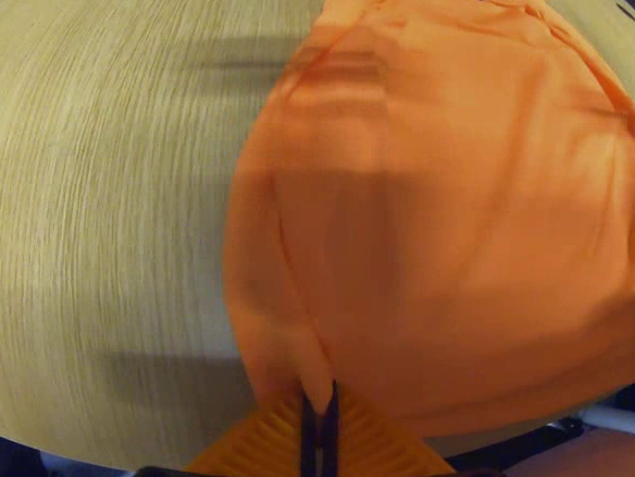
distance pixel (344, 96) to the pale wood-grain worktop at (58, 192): 16 centimetres
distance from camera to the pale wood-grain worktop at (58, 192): 14 centimetres
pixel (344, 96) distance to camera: 17 centimetres
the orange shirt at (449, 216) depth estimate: 16 centimetres
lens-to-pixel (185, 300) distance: 14 centimetres
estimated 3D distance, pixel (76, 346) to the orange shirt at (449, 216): 20 centimetres
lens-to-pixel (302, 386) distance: 14 centimetres
